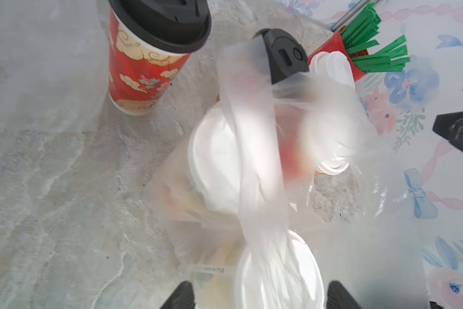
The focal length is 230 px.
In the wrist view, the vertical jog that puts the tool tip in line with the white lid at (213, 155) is 0.6 centimetres up.
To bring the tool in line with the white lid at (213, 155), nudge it left.
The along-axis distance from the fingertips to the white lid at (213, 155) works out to 10.4 centimetres.
